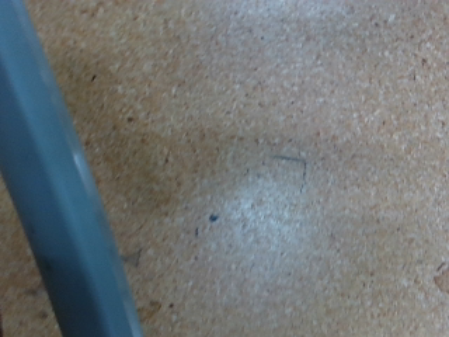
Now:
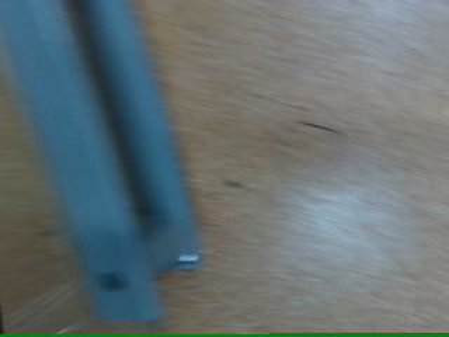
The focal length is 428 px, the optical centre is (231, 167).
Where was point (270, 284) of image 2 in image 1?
[260, 299]
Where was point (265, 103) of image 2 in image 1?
[242, 142]
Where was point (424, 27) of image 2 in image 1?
[367, 69]
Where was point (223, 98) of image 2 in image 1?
[204, 142]
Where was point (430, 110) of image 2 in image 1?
[378, 134]
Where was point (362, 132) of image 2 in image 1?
[326, 158]
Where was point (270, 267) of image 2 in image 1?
[259, 284]
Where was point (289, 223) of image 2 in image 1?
[273, 243]
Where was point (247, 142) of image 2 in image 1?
[229, 178]
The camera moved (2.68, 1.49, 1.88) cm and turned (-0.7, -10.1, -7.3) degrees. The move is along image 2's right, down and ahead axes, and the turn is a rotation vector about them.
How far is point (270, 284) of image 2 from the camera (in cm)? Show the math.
In image 1: (260, 299)
Lens distortion: small
With the camera's turn undone = (260, 299) rotated by (0.7, 10.1, 7.3) degrees = (320, 304)
Shift in x = 320 - 270 = 50 px
Pixels from centre = 320 - 231 = 89 px
Depth = (focal length * move right - pixels from centre * move ahead) / shift = (428 * 2.68 - 89 * 1.88) / 50 = (1147.04 - 167.32) / 50 = 979.72 / 50 = 19.6 cm
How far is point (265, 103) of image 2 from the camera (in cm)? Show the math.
In image 1: (242, 142)
Lens distortion: small
With the camera's turn undone = (242, 142) rotated by (0.7, 10.1, 7.3) degrees = (322, 143)
Shift in x = 322 - 265 = 57 px
Pixels from centre = 322 - 231 = 91 px
Depth = (focal length * move right - pixels from centre * move ahead) / shift = (428 * 2.68 - 91 * 1.88) / 57 = (1147.04 - 171.08) / 57 = 975.96 / 57 = 17.1 cm
